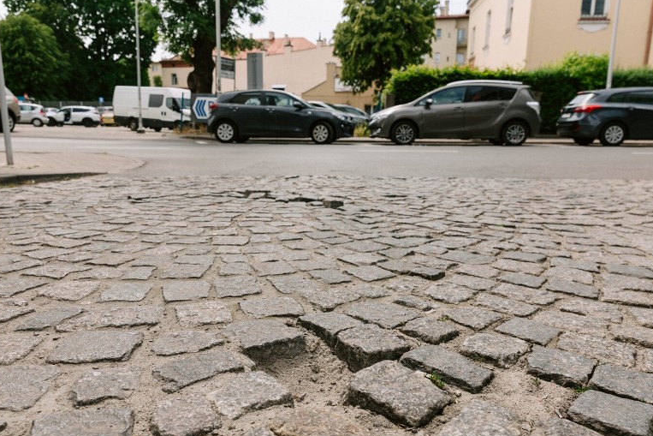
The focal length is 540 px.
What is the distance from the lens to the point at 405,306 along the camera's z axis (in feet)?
8.65

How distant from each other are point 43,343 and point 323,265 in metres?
1.67

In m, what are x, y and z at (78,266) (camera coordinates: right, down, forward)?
(-1.51, 0.30, 3.26)

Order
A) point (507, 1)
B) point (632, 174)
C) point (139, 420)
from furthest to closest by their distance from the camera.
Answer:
point (507, 1) → point (632, 174) → point (139, 420)

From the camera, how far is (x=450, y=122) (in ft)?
51.6

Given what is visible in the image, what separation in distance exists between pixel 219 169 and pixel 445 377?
26.0ft

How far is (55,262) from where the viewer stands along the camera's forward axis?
3.36 meters

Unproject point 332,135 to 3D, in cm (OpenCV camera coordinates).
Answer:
(18, -245, 1603)

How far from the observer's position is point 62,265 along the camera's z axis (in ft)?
10.8

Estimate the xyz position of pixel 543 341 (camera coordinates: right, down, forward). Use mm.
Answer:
(903, 514, 2234)

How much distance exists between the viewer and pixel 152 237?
406 centimetres

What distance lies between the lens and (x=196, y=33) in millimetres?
23708

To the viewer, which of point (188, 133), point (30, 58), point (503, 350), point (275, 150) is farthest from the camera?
point (30, 58)

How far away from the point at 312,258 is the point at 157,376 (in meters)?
1.74

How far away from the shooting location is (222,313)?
250cm

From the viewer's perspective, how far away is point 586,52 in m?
24.7

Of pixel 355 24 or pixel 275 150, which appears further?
pixel 355 24

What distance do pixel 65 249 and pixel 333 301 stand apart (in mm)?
2094

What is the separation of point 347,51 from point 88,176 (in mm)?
30471

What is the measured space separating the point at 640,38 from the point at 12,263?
28.3 m

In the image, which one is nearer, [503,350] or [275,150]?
[503,350]

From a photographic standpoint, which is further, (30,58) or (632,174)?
(30,58)

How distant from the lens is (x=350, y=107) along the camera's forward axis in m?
28.3
